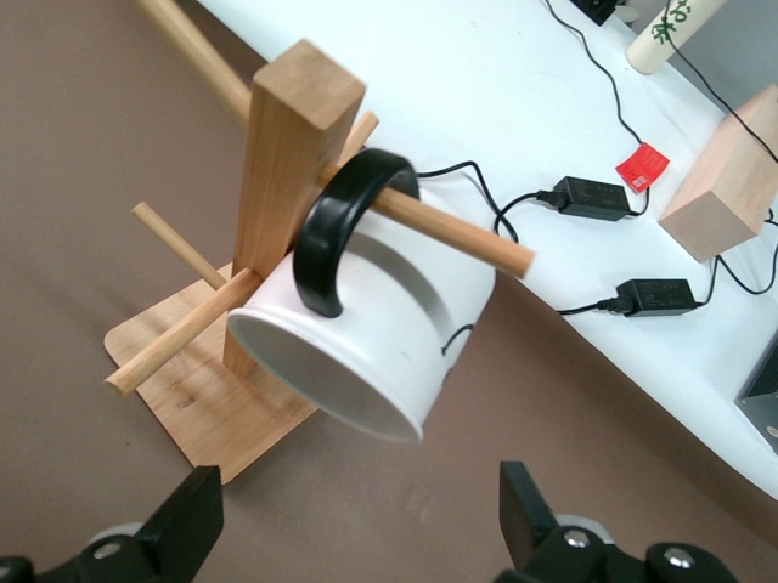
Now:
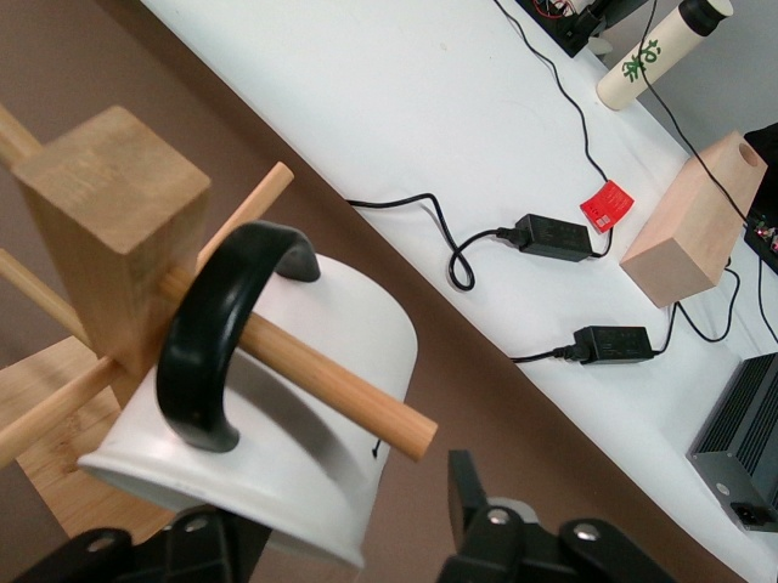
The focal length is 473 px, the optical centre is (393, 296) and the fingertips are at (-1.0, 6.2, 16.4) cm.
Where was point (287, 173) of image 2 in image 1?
[374, 119]
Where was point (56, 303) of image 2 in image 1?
[188, 250]
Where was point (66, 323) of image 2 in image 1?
[195, 266]
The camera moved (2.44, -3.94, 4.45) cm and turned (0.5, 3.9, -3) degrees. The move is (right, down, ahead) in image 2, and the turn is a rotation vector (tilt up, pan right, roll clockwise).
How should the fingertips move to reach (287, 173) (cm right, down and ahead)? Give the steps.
Match in image 1: (374, 119)
Lens distortion: small
With the camera's turn undone = (374, 119) rotated by (-0.5, -3.9, 3) degrees = (351, 121)
Disparity in x = 351 - 287 = 64 px
Pixels from centre = 351 - 393 = -42 px
Depth = (focal length · move right - pixels from centre · move ahead) / disparity = (473 · 2.44 - (-42) · 4.45) / 64 = (1154.12 - (-186.9)) / 64 = 1341.02 / 64 = 21.0 cm
Right of the camera = (x - centre x) · depth / focal length = (287 - 393) · 21.0 / 473 = -4.7 cm
Down from the camera = (y - centre y) · depth / focal length = (173 - 296) · 21.0 / 473 = -5.5 cm
Offset = (right, down, depth) - fingertips = (-4.7, -5.5, 21.0) - (-1.0, 6.2, 16.4) = (-3.7, -11.7, 4.6) cm
Would closing now pinch that exact spot? no
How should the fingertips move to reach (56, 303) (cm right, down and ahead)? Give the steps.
Match in image 1: (188, 250)
Lens distortion: small
With the camera's turn undone = (188, 250) rotated by (-0.5, -3.9, 3) degrees = (151, 241)
Disparity in x = 151 - 56 = 95 px
Pixels from centre = 151 - 393 = -242 px
Depth = (focal length · move right - pixels from centre · move ahead) / disparity = (473 · 2.44 - (-242) · 4.45) / 95 = (1154.12 - (-1076.9)) / 95 = 2231.02 / 95 = 23.5 cm
Right of the camera ≈ -16.9 cm
Down from the camera ≈ 0.3 cm
Offset = (right, down, depth) - fingertips = (-16.9, 0.3, 23.5) - (-1.0, 6.2, 16.4) = (-15.9, -5.9, 7.1) cm
Would closing now pinch that exact spot? no
